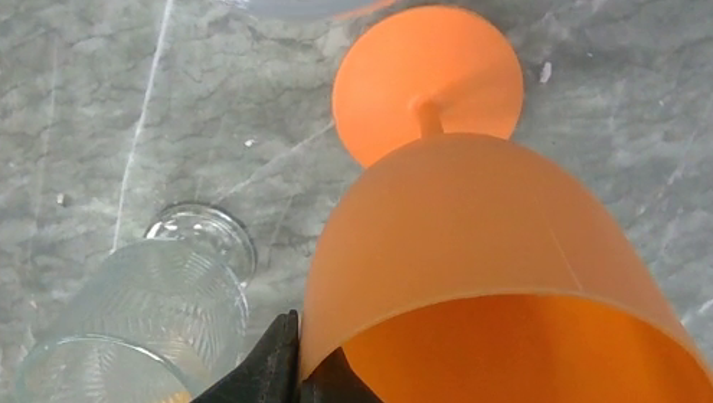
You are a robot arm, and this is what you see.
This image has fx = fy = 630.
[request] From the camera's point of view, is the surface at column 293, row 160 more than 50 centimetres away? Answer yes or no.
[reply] No
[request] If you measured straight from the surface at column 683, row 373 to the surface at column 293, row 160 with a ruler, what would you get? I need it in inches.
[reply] 7.8
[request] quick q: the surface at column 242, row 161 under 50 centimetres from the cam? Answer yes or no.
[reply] Yes
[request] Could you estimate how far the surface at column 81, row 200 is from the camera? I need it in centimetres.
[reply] 29.7
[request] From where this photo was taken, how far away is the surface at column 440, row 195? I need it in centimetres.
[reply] 12.5
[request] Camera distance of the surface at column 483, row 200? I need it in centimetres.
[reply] 12.0
